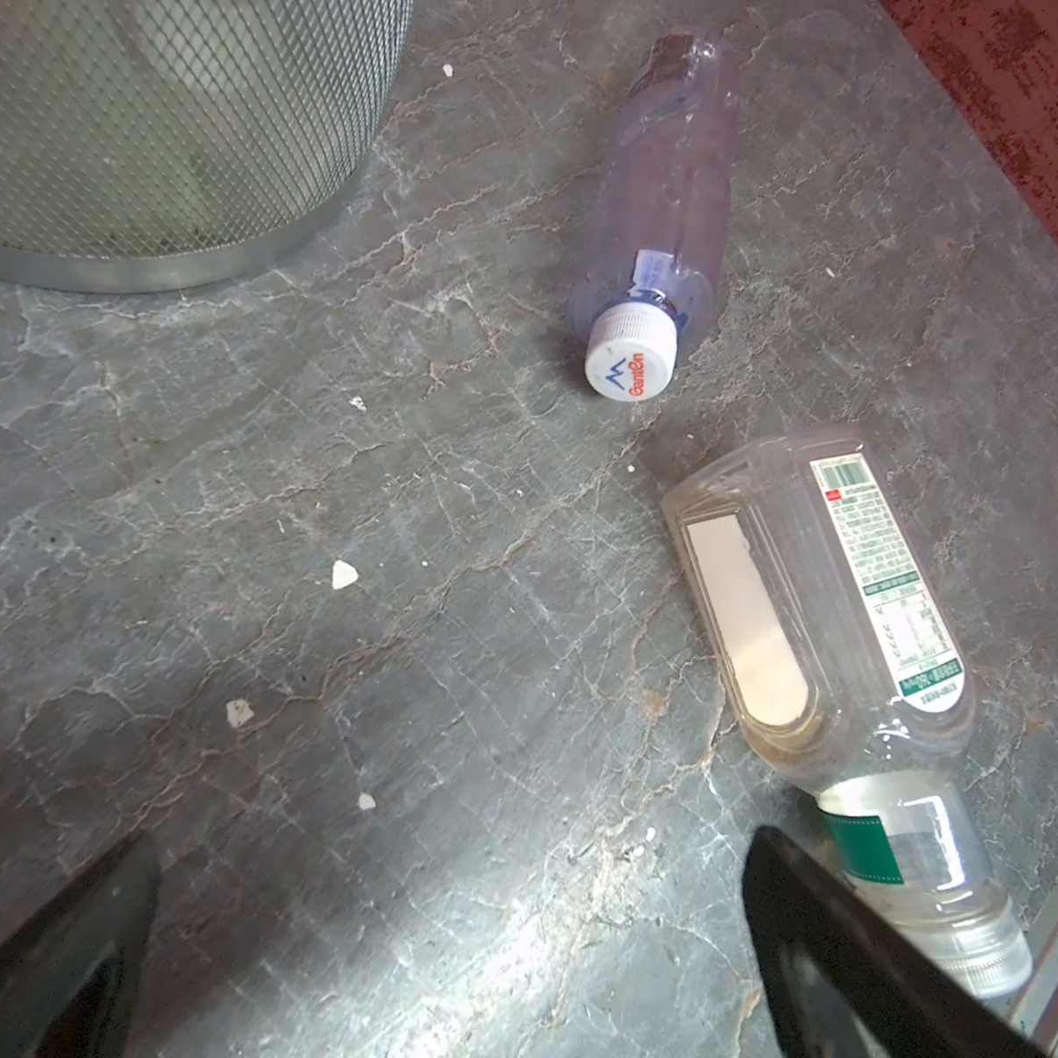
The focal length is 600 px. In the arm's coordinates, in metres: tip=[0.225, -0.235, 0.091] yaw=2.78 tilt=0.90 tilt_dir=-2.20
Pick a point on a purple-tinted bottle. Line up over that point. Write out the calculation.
Purple-tinted bottle: pixel (642, 302)
Where the gripper would land: (350, 833)
Offset right in the picture: about 0.089 m
Offset up in the picture: about 0.162 m
Picture right, in the arm's axes = (cos(yaw), sin(yaw)) = (cos(2.78), sin(2.78)) = (-0.935, 0.354)
Picture up, in the arm's axes = (-sin(yaw), cos(yaw)) = (-0.354, -0.935)
Move = offset right * picture right + offset up * picture up = 0.089 * (-0.935, 0.354) + 0.162 * (-0.354, -0.935) = (-0.141, -0.120) m
Target = tip + move = (0.225, -0.235) + (-0.141, -0.120) = (0.084, -0.355) m
Length of the move = sqrt((-0.141)^2 + (-0.120)^2) = 0.185 m
Lined up before moving (within 0.02 m)? 0.185 >= 0.02, so no
